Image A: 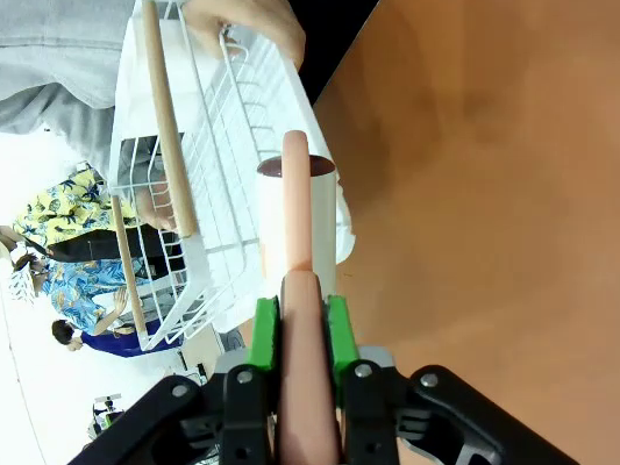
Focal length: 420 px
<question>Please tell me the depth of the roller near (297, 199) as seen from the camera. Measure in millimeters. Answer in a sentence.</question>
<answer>The camera is 195 millimetres from the roller near (297, 199).</answer>
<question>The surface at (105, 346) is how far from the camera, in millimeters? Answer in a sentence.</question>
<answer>I'd estimate 3894 millimetres.</answer>
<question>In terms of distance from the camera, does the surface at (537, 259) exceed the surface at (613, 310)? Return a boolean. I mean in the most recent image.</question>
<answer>True</answer>
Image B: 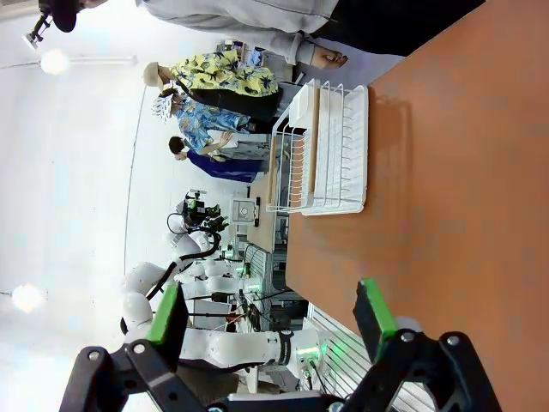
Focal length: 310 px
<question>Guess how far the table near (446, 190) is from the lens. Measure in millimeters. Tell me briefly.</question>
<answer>449 millimetres from the camera.</answer>
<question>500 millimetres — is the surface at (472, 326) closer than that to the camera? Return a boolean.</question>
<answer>True</answer>
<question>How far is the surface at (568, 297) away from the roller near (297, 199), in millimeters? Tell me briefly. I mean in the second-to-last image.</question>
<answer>Roughly 269 millimetres.</answer>
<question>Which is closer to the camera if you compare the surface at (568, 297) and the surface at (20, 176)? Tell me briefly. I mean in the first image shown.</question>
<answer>The surface at (568, 297).</answer>
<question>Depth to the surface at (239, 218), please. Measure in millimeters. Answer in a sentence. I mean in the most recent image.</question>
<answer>It's 2649 millimetres away.</answer>
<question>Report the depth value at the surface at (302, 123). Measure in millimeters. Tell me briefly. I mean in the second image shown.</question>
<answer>813 millimetres.</answer>
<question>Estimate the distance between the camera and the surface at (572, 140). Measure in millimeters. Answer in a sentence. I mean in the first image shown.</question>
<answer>The surface at (572, 140) sits about 284 millimetres away.</answer>
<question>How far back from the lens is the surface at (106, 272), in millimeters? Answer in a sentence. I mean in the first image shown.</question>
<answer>The surface at (106, 272) sits about 2047 millimetres away.</answer>
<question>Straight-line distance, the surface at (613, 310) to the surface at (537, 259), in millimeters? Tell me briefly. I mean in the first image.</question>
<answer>Estimated: 85 millimetres.</answer>
